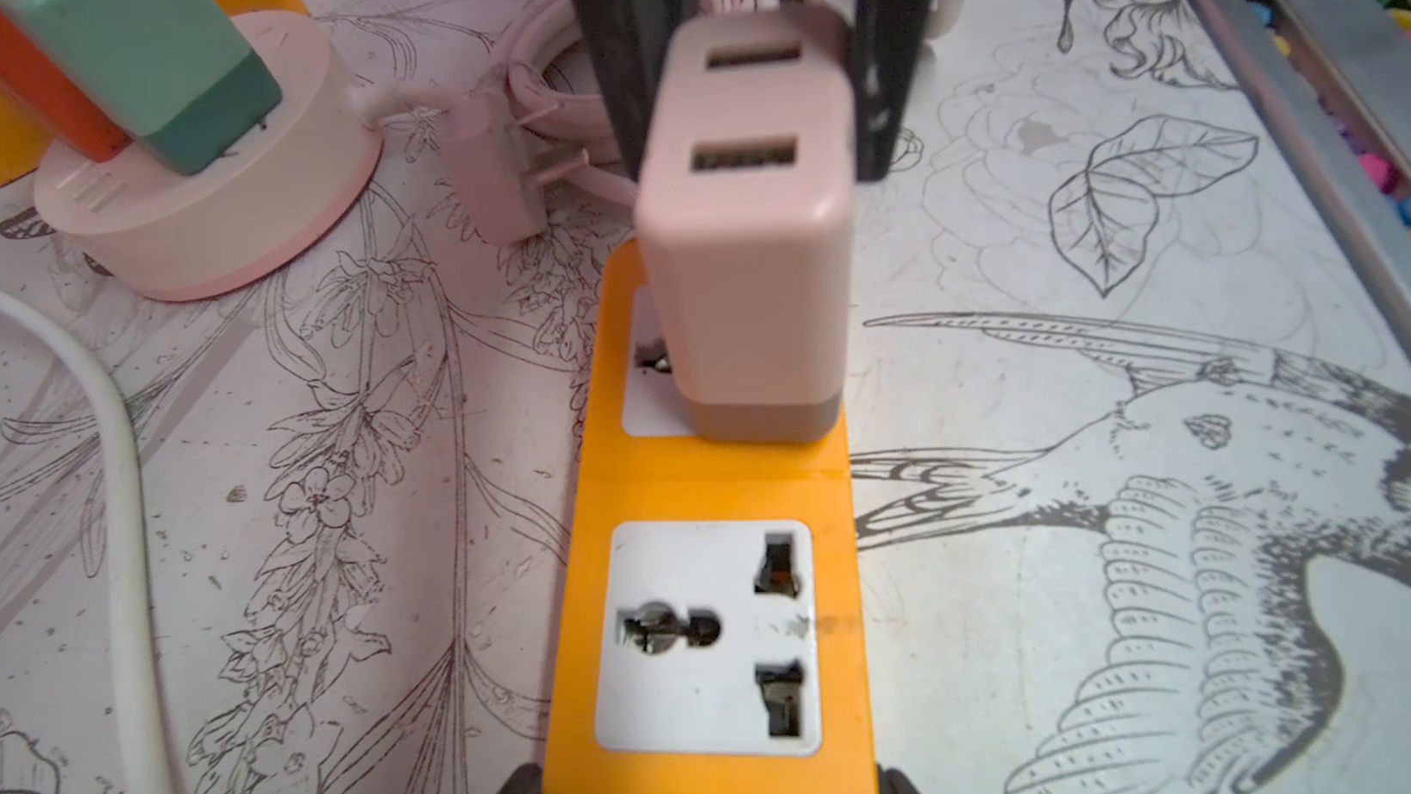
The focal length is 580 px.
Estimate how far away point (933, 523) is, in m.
0.125
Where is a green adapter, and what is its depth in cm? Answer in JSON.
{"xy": [144, 60], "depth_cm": 14.4}
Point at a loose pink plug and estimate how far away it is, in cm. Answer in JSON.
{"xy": [493, 168], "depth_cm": 15.8}
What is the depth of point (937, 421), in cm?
13.5
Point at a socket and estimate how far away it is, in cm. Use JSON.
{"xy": [718, 492], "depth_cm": 9.8}
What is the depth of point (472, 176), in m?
0.160
